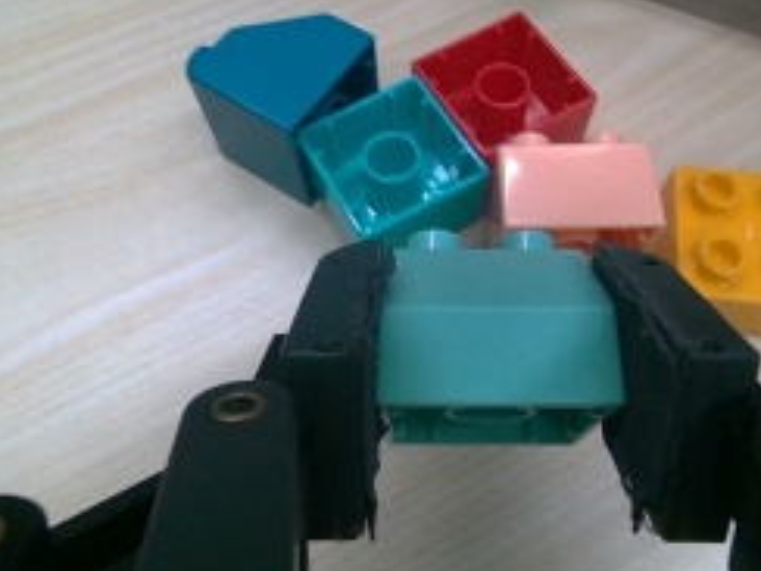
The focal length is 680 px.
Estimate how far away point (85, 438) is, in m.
0.145
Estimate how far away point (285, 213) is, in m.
0.168
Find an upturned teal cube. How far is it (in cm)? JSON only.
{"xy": [394, 173], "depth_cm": 15.7}
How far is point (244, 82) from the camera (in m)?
0.146
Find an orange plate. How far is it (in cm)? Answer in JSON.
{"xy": [750, 248], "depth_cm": 14.2}
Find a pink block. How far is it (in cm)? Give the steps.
Pixel: (578, 188)
Endpoints: (498, 190), (660, 197)
Span in pixels = sqrt((660 - 498)**2 + (197 - 190)**2) = 162 px
Physical span ~ 3.2 cm
Depth = focal length * physical span / span in pixels = 680 * 3.2 / 162 = 13.4 cm
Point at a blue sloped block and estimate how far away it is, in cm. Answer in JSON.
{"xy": [276, 101], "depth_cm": 14.4}
